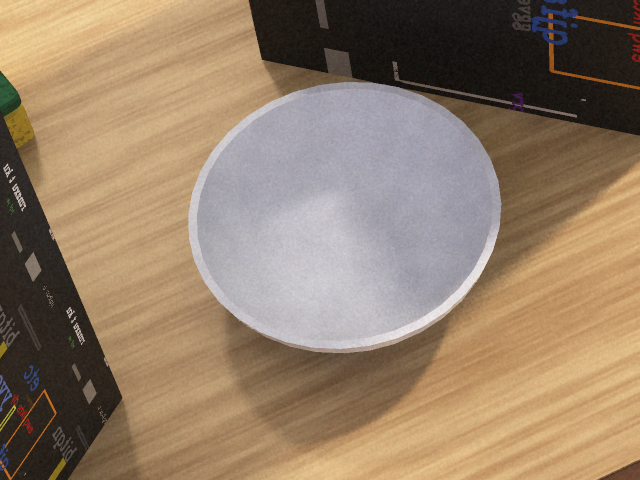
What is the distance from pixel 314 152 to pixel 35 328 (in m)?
0.15

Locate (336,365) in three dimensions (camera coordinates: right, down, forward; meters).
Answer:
(0.006, 0.043, 0.694)

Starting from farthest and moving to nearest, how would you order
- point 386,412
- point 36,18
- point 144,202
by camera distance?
point 36,18
point 144,202
point 386,412

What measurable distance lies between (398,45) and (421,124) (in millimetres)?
33

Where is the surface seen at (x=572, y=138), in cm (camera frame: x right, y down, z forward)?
(9.1, -3.7, 73.2)

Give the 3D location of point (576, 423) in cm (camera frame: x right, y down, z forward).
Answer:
(8.5, 6.1, 67.3)

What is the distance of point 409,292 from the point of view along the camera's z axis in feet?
2.30

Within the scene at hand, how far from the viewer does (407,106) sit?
2.341 feet

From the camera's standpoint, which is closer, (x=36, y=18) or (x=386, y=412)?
(x=386, y=412)

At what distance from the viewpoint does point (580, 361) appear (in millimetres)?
685

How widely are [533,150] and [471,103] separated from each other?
0.102 feet

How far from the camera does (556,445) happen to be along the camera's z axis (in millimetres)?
670

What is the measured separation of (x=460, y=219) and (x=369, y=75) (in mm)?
76

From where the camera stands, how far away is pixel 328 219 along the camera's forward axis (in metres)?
0.72

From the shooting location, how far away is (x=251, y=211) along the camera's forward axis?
718mm

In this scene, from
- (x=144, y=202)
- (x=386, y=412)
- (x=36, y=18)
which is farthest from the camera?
(x=36, y=18)

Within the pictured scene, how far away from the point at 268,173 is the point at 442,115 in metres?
0.07

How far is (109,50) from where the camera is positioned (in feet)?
2.54

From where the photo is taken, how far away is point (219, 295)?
0.68 meters

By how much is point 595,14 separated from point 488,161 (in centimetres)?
6.2

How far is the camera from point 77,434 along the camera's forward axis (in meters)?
0.68

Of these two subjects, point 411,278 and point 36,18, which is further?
point 36,18
